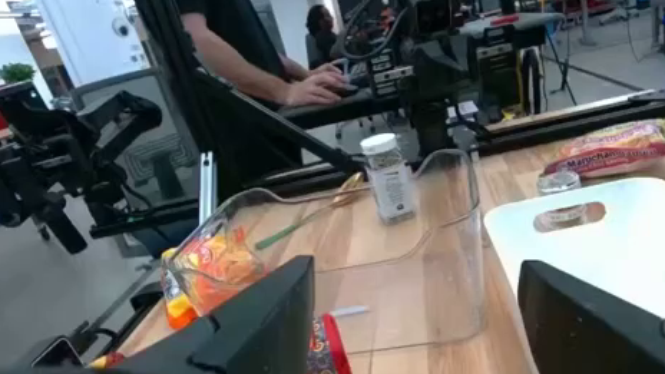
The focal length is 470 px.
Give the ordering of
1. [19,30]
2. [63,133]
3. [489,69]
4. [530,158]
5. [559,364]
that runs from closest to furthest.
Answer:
[559,364] < [489,69] < [530,158] < [63,133] < [19,30]

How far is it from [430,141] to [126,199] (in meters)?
0.58

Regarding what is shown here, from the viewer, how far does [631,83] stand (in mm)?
3922

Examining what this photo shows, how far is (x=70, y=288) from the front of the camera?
9.958ft

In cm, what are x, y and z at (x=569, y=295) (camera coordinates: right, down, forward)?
(4.2, 1.9, 7.9)

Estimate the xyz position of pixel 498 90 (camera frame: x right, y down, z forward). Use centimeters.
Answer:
(20.3, -11.8, 55.8)

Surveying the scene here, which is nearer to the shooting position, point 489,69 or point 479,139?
point 489,69

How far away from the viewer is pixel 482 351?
335 mm

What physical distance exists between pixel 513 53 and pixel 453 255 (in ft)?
1.06

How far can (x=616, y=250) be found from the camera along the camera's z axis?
0.35 metres

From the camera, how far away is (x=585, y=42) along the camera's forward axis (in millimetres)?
5370

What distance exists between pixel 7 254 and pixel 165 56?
419.7cm

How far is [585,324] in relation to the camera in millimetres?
73

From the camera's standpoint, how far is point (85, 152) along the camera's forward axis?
835 mm

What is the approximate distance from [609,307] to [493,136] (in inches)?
28.98

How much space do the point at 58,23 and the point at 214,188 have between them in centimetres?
375.2

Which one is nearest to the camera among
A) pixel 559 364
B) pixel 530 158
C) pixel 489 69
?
pixel 559 364

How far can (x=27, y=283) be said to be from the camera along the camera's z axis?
131.37 inches

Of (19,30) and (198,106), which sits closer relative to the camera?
(198,106)

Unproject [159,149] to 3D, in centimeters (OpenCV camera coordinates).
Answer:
(-78.1, -16.9, 221.5)

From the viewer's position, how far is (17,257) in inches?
155.74

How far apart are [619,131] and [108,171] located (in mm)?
824

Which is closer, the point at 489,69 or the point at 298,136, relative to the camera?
the point at 489,69
